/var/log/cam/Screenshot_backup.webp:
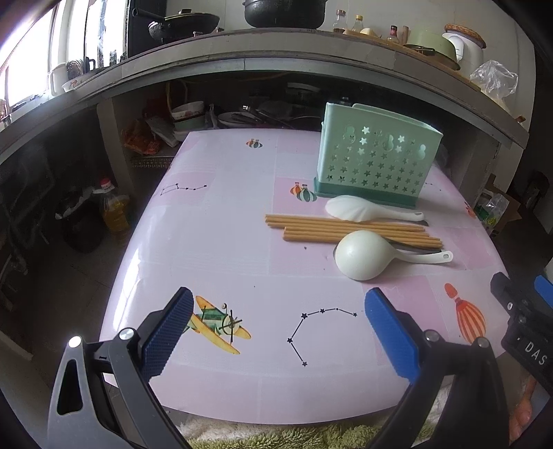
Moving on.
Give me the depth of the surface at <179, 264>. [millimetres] 213
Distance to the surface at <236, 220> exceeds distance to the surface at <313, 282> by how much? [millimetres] 62
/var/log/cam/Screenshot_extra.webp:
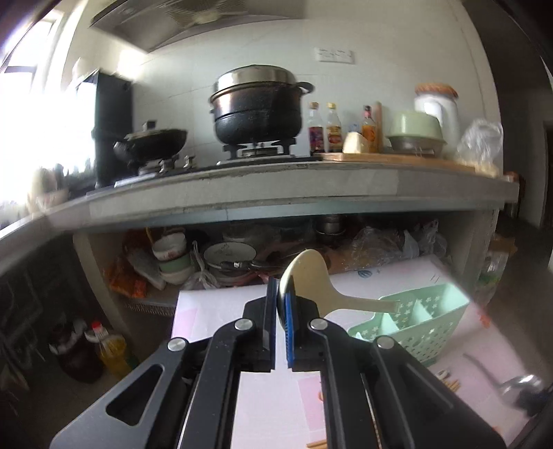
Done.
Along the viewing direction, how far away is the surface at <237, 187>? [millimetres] 404
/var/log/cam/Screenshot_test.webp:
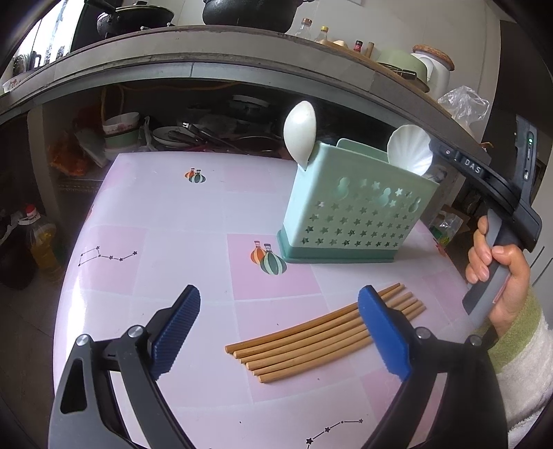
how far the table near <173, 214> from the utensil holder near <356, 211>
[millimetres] 231
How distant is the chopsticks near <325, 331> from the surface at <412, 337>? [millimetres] 131
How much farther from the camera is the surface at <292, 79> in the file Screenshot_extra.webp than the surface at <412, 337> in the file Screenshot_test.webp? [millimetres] 410
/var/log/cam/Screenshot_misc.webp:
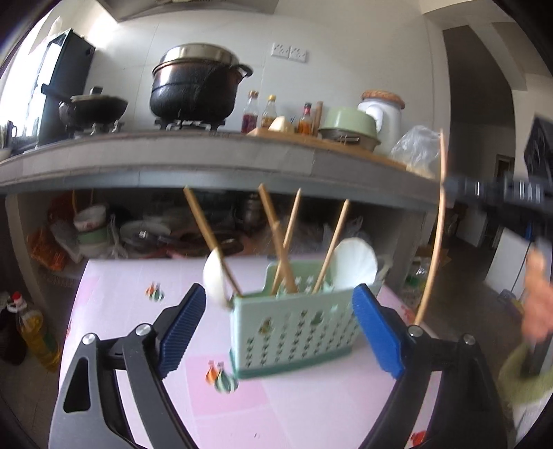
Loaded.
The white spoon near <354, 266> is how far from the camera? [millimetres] 247
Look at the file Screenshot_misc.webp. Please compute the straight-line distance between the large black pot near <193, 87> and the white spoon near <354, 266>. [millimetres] 531
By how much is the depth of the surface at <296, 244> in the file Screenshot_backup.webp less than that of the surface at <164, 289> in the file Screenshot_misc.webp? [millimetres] 117
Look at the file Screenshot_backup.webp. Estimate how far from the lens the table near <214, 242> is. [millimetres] 240
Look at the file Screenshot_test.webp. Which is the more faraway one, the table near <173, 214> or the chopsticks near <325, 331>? table
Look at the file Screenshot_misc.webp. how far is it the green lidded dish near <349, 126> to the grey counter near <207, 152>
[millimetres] 441
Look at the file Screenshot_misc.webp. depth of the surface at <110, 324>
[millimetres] 242
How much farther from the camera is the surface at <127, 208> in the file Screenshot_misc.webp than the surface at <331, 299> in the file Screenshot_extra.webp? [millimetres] 682
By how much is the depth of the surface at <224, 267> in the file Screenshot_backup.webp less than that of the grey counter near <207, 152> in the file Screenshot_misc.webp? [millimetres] 146
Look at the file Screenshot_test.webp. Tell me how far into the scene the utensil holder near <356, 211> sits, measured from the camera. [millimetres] 219
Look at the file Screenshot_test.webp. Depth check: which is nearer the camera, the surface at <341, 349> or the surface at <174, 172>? surface at <341, 349>
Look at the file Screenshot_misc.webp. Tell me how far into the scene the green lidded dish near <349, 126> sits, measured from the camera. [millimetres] 564
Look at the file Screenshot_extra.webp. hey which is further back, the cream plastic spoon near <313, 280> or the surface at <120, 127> surface at <120, 127>
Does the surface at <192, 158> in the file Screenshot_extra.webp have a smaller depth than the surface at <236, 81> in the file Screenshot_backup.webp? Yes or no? yes
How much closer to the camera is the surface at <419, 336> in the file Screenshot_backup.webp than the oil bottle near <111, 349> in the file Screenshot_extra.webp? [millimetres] 469
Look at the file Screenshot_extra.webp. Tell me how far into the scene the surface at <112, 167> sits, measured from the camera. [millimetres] 673
